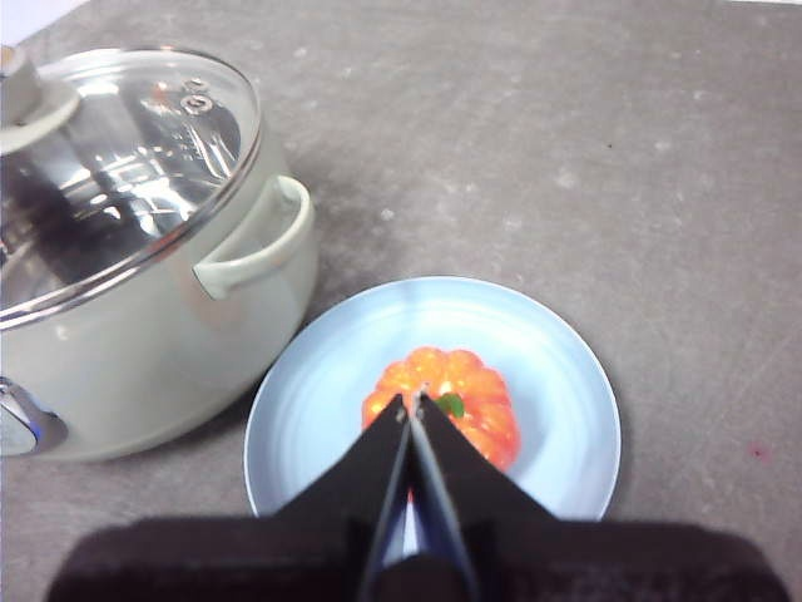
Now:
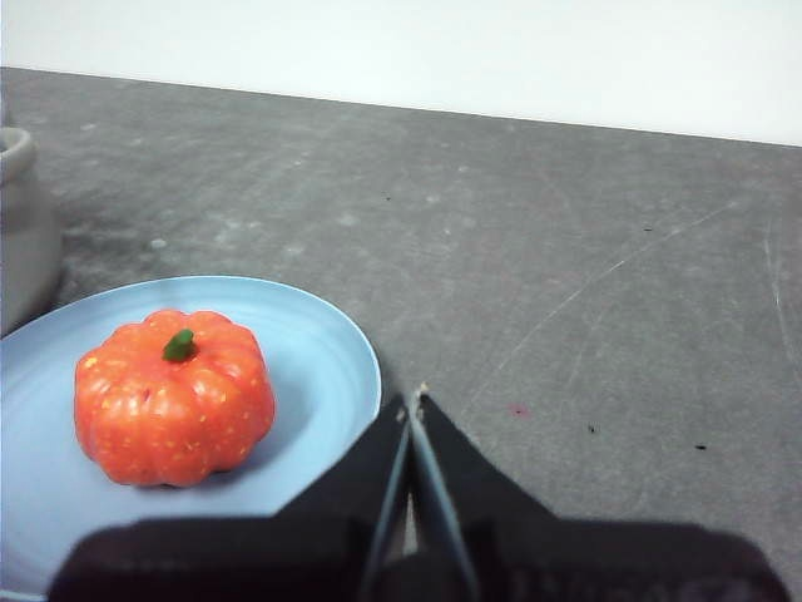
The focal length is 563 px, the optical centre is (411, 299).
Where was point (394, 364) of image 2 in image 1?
[623, 380]
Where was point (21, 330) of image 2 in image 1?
[302, 334]
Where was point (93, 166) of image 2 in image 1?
[314, 109]
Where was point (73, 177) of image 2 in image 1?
[299, 125]
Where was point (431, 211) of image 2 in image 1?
[661, 165]
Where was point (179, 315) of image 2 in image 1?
[439, 355]
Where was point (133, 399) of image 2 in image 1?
hidden
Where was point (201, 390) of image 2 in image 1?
hidden
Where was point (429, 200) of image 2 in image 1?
[657, 146]
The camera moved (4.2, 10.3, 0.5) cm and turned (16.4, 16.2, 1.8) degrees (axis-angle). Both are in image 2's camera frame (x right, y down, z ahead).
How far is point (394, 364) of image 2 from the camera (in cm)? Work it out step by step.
In image 1: (623, 380)
Lens distortion: small
With the camera's turn undone = (623, 380) rotated by (-16.4, -16.2, -1.8) degrees = (469, 541)
Shift in y = 541 − 364 = 177 px
Pixels from centre = 541 − 299 = 242 px
Depth = (focal length × move down − pixels from centre × move ahead) ÷ shift = (563 × 10.3 − 242 × 0.5) ÷ 177 = (5798.9 − 121) ÷ 177 = 5677.9 ÷ 177 = 32.1 cm
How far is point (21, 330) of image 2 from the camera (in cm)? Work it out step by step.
In image 1: (302, 334)
Lens distortion: small
With the camera's turn undone = (302, 334) rotated by (-16.4, -16.2, -1.8) degrees = (111, 525)
Shift in y = 525 − 330 = 195 px
Pixels from centre = 525 − 299 = 226 px
Depth = (focal length × move down − pixels from centre × move ahead) ÷ shift = (563 × 10.3 − 226 × 0.5) ÷ 195 = (5798.9 − 113) ÷ 195 = 5685.9 ÷ 195 = 29.2 cm
